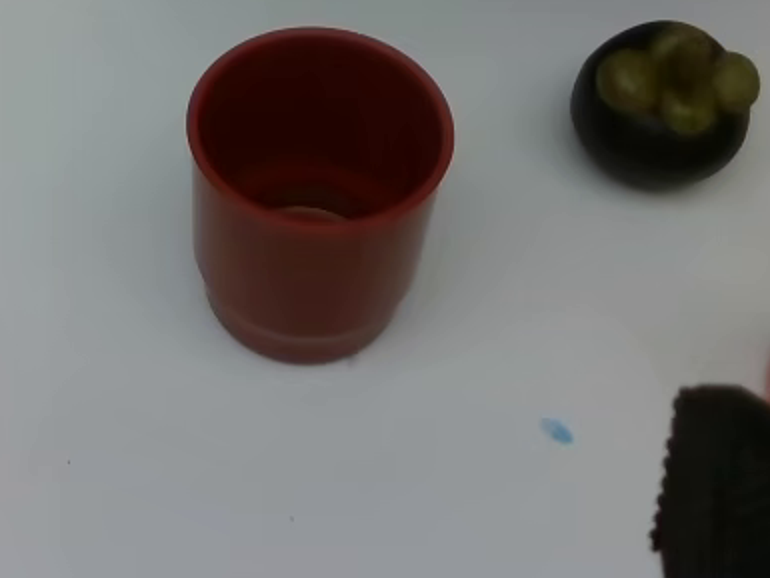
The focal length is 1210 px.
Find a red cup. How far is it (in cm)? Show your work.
Location: (317, 129)
Endpoints: (313, 29), (335, 359)
Apparent span = sqrt((335 - 313)^2 + (359 - 29)^2) = 331 px
Real span ≈ 11.0 cm
Distance = focal length * real span / apparent span = 1210 * 11.0 / 331 = 40.2 cm
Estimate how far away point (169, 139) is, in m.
0.469
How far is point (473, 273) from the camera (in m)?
0.436
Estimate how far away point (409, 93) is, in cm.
38.6
